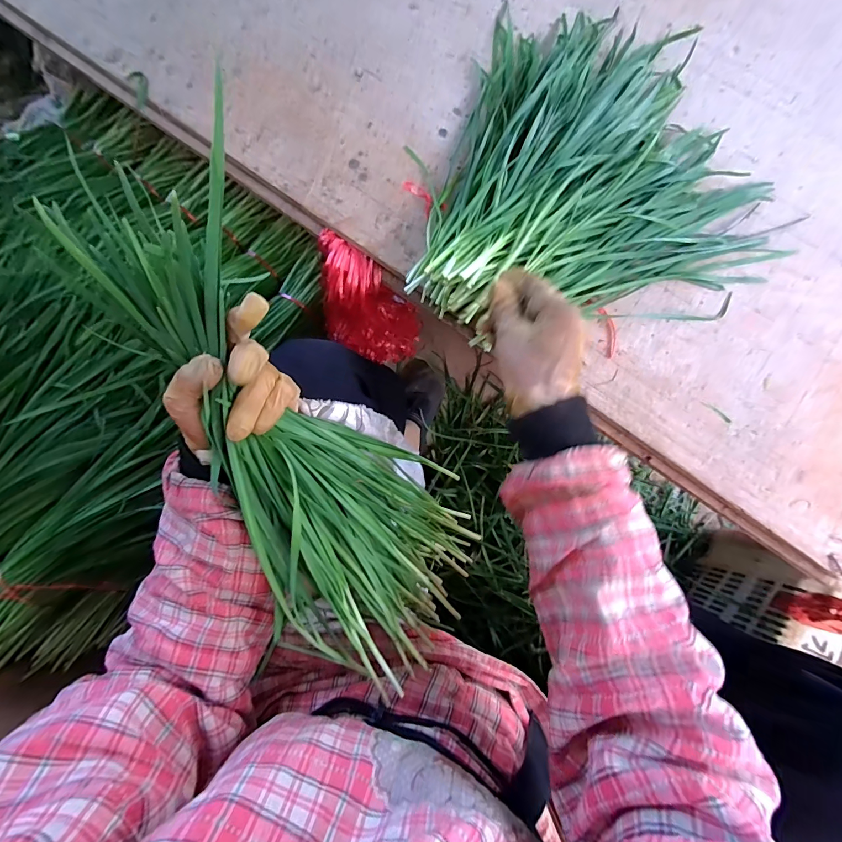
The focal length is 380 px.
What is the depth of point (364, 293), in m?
0.494
